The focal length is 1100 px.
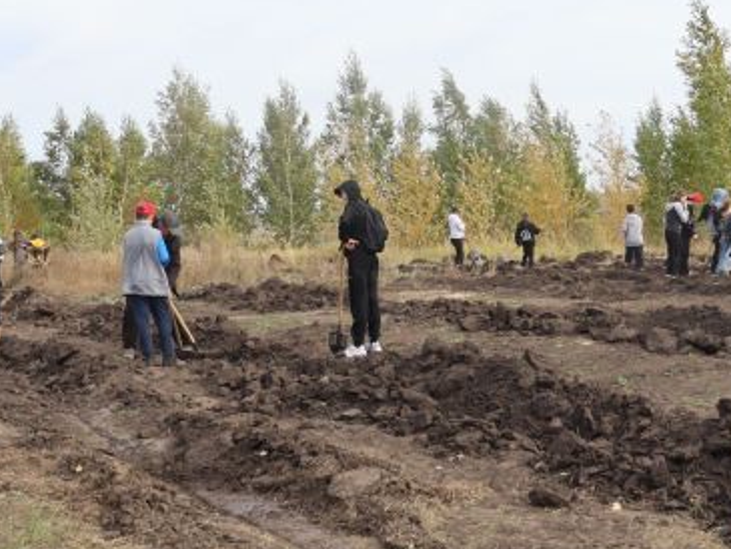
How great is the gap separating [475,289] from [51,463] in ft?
50.6

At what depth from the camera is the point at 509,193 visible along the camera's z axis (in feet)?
144

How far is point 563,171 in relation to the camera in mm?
41669

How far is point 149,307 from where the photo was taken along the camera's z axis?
39.3 ft

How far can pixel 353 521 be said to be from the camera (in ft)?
18.9

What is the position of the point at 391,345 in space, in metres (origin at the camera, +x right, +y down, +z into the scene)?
(0.30, 0.80, 12.42)

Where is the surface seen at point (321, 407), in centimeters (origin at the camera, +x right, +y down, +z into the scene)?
(-36, 108, 906)

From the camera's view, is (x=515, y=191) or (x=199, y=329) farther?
(x=515, y=191)

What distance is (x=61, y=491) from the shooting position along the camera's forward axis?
6203 mm

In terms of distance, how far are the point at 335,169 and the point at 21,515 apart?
40.7m

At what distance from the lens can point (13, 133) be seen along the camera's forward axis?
45.6 m

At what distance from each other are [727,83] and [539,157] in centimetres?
950

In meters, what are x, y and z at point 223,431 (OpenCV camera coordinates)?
(-1.01, 1.12, 7.95)

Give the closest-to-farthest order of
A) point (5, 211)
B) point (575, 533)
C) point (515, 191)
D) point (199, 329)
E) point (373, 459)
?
point (575, 533) < point (373, 459) < point (199, 329) < point (5, 211) < point (515, 191)

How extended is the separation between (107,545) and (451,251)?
31.3 metres

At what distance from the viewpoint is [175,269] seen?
19.8m

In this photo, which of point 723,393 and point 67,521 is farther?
point 723,393

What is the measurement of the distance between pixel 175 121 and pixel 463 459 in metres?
50.1

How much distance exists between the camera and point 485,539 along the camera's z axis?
5.33 m

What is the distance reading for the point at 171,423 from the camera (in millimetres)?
8682

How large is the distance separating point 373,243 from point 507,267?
1794 cm

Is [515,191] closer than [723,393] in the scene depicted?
No

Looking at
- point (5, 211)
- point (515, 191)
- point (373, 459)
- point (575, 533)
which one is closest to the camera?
point (575, 533)
